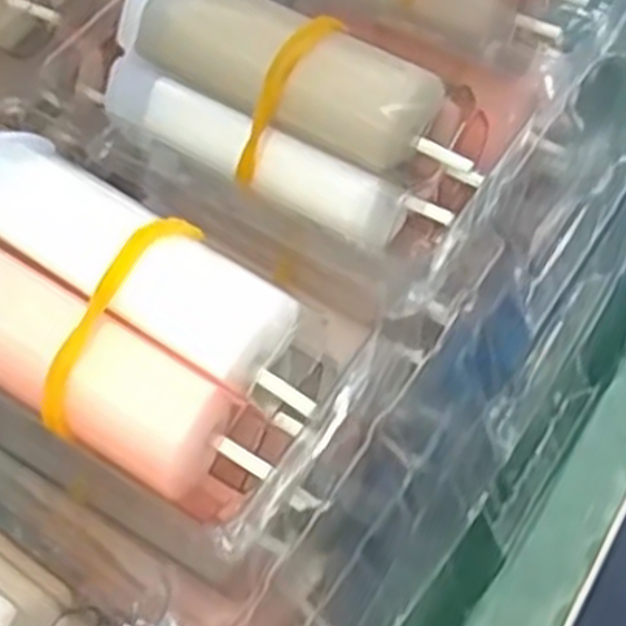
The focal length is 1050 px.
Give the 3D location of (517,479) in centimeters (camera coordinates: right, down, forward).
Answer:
(4.6, 3.8, 24.2)

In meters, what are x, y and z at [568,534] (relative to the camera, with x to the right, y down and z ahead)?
(0.057, 0.049, 0.238)

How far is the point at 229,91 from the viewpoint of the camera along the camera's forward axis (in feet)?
0.617

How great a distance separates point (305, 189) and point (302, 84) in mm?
18

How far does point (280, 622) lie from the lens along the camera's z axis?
191 millimetres

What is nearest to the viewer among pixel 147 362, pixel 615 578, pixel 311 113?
pixel 147 362

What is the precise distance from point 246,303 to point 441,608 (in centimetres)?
10.2

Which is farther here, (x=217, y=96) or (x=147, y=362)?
(x=217, y=96)

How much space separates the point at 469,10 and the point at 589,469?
0.111 meters

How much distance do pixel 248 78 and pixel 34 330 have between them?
61mm

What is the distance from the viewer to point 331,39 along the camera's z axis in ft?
0.592

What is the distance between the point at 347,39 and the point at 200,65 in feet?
0.092

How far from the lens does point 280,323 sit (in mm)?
161

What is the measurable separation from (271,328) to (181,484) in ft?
0.087

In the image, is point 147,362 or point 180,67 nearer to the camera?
point 147,362

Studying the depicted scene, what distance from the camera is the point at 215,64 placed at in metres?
0.188

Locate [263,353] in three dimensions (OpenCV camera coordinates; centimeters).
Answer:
(-0.8, 0.6, 15.9)

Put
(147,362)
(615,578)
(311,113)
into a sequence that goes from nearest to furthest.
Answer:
(147,362), (311,113), (615,578)

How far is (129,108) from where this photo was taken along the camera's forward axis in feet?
0.648

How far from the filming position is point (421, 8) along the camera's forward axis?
0.204 meters

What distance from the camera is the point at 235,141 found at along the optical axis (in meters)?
0.190

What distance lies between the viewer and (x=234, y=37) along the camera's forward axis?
18.6cm

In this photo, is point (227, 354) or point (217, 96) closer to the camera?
point (227, 354)
